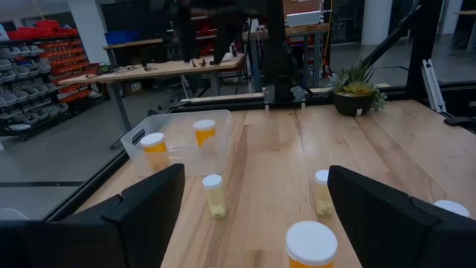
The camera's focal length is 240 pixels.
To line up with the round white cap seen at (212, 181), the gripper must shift left.
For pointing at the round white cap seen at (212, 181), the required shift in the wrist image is down.
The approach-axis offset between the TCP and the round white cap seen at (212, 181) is 0.190 meters.
